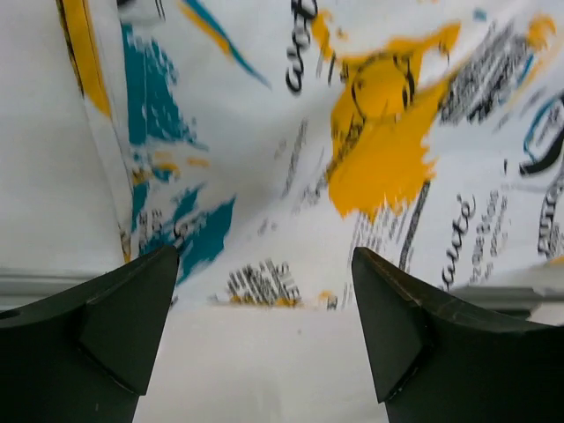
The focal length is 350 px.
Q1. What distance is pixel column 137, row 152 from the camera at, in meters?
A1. ~0.201 m

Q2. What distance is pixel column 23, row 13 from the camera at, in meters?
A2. ~0.147 m

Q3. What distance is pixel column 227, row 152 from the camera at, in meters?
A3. ~0.217 m

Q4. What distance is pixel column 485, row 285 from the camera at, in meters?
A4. ~0.444 m

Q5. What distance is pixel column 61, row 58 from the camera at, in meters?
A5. ~0.161 m

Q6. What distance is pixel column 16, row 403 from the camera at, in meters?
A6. ~0.064 m

